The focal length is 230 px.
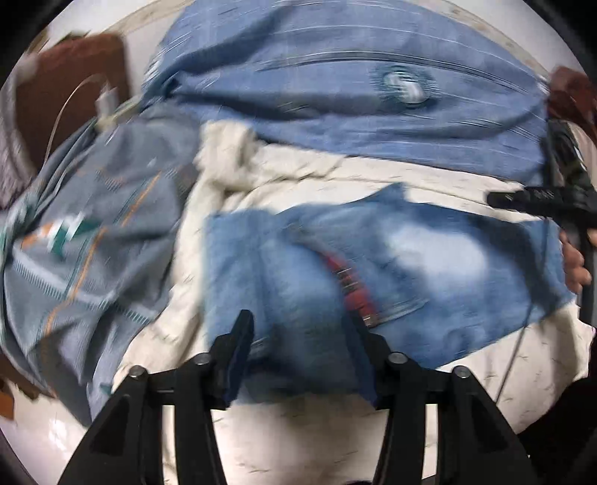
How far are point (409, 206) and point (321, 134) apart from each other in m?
0.23

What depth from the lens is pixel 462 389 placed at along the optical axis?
2.11 inches

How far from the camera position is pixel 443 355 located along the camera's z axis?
0.17 metres

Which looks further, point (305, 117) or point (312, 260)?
point (305, 117)

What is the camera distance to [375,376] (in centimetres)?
6.9

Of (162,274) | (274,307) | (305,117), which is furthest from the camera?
(305,117)

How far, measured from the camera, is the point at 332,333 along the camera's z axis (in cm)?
16.3

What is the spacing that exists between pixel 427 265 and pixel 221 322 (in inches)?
8.60

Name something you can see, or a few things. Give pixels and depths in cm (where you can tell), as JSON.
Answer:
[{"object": "cream sheet", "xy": [373, 178], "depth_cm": 35.6}, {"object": "big blue pillow", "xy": [355, 93], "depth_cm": 32.8}, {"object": "grey patterned cloth", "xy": [86, 224]}]

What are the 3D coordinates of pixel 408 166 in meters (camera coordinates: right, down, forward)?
(0.213, -0.172, 0.380)

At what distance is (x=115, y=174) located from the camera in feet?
0.72

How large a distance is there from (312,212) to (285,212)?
0.097ft

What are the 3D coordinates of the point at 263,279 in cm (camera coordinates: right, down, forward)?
(-2.8, 2.0, 18.7)

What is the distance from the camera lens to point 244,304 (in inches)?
6.96

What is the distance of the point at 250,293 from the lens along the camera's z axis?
0.18m

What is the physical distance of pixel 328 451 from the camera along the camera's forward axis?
0.430 feet

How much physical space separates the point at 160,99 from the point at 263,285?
0.46m

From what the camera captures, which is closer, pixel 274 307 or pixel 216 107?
pixel 274 307
